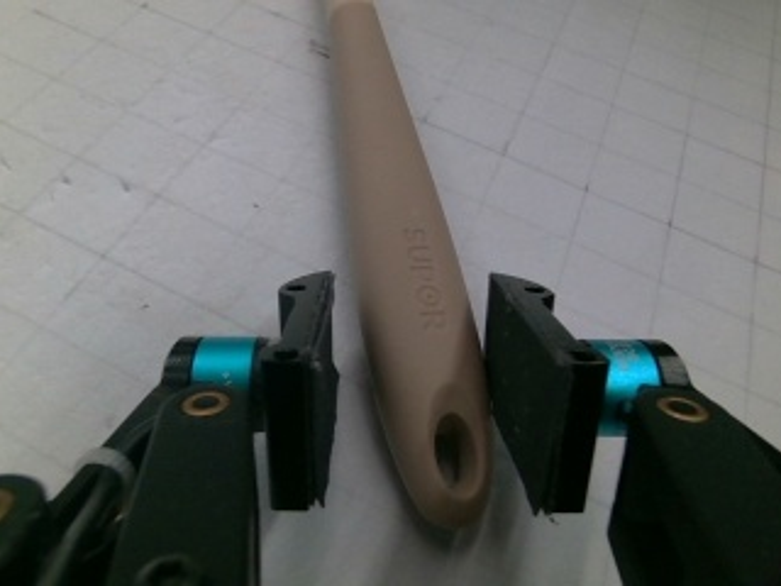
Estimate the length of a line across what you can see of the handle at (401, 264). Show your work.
True size ≈ 1.9 cm
Edges: (355, 272), (458, 256)
Apparent size = √((458 − 355)² + (272 − 256)²) = 104 px
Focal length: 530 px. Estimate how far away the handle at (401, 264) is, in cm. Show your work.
Depth = focal length × true size / apparent size = 530 × 1.9 / 104 = 9.7 cm
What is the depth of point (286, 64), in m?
0.156
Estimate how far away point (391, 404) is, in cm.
8.3
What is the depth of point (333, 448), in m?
0.103
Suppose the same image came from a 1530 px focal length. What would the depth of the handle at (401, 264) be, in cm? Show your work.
Depth = focal length × true size / apparent size = 1530 × 1.9 / 104 = 28.0 cm
